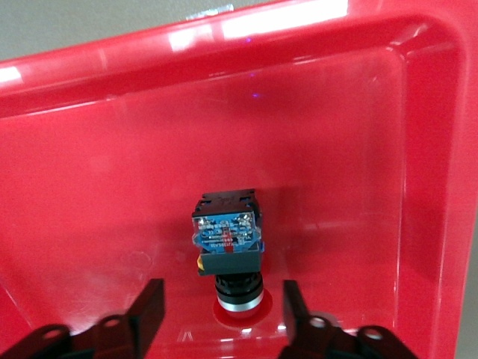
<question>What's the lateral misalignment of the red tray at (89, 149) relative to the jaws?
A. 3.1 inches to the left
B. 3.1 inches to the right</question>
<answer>A. 3.1 inches to the left</answer>
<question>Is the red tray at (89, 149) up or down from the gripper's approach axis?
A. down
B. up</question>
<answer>B. up</answer>
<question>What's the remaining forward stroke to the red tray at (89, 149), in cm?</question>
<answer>1.2 centimetres</answer>
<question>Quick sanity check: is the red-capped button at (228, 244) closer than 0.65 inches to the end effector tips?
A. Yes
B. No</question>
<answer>B. No</answer>
